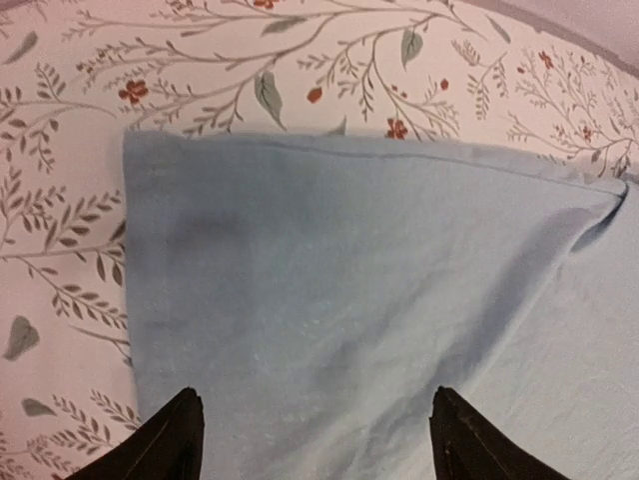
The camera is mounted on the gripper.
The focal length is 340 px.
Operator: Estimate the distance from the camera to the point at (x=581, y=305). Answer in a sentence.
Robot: It's 21.5cm away.
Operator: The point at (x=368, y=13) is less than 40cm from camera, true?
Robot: Yes
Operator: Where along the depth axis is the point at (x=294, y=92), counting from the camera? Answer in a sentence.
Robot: It's roughly 16.7cm from the lens.
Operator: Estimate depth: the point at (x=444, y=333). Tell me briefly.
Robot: Looks like 18.1cm.
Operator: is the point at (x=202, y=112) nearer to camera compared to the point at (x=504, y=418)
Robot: Yes
